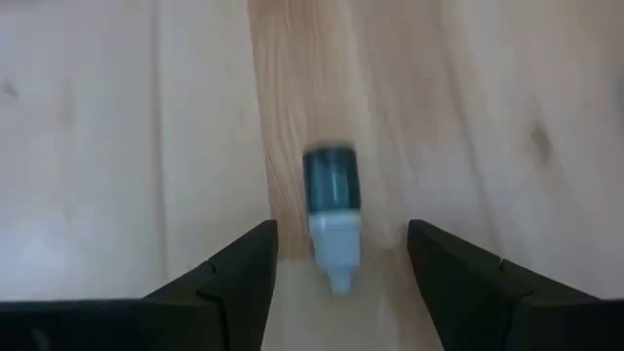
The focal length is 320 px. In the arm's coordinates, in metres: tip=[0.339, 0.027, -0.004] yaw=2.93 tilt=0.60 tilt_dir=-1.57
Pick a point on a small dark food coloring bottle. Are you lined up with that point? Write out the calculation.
Small dark food coloring bottle: at (331, 185)
Going straight down, the gripper lands at: (343, 231)
Offset right in the image ≈ -0.003 m
Offset up in the image ≈ 0.015 m
Image right, in the arm's axes = (cos(yaw), sin(yaw)) = (cos(2.93), sin(2.93)) = (-0.978, 0.210)
Image up, in the arm's axes = (-sin(yaw), cos(yaw)) = (-0.210, -0.978)
Move = offset right × image right + offset up × image up = -0.003 × (-0.978, 0.210) + 0.015 × (-0.210, -0.978) = (0.000, -0.015) m
Goal = tip + move = (0.339, 0.027) + (0.000, -0.015) = (0.339, 0.012) m
Length of the move = √(0.000² + (-0.015)²) = 0.015 m
Lined up (within 0.02 m)? 0.015 < 0.02, so yes
